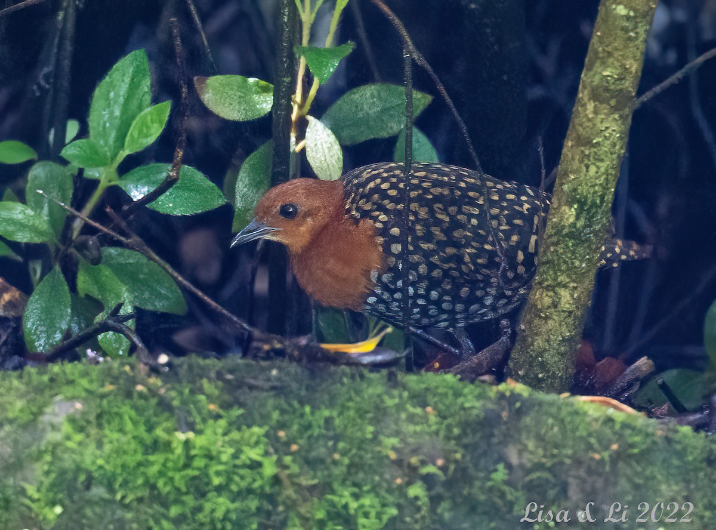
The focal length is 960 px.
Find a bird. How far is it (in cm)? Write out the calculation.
Pixel: (414, 243)
Edges: (243, 231), (635, 257)
Size in the image = √((635 - 243)² + (257 - 231)²) = 393 px
True size ≈ 23.8 cm
Depth = focal length × true size / size in the image = 960 × 23.8 / 393 = 58.1 cm
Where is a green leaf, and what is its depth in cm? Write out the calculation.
Pixel: (119, 102)
Edges: (100, 150), (140, 49)
Size in the image = √((140 - 100)² + (150 - 49)²) = 109 px
True size ≈ 6.5 cm
Depth = focal length × true size / size in the image = 960 × 6.5 / 109 = 57.2 cm
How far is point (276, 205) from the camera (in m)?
0.591
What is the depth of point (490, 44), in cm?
59.3
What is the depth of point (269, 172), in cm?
61.1
